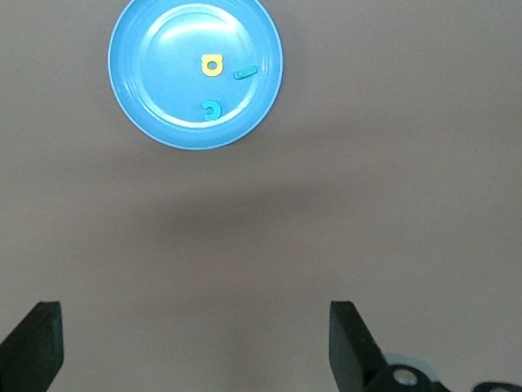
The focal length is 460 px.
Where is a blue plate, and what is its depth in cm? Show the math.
Position in the image: (194, 52)
Endpoints: (108, 62), (282, 62)
Size in pixels = 282 − 108 = 174 px
True size ≈ 19.8 cm
Distance from the camera = focal length × true size ÷ size in pixels = 460 × 19.8 ÷ 174 = 52.3 cm
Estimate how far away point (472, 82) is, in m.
0.542
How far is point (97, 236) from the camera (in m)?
0.578
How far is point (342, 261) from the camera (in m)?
0.587
